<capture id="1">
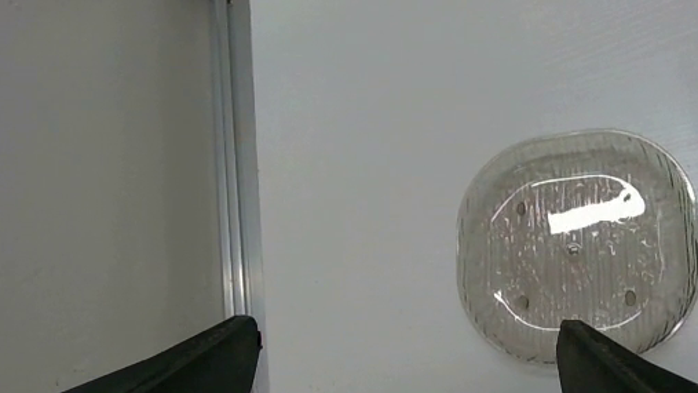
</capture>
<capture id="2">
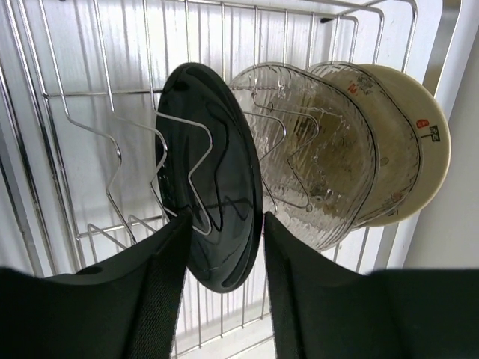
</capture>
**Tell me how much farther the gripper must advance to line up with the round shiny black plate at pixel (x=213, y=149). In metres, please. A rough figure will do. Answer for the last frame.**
0.04

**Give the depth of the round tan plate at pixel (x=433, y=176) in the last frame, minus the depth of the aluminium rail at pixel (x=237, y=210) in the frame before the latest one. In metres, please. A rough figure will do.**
-0.27

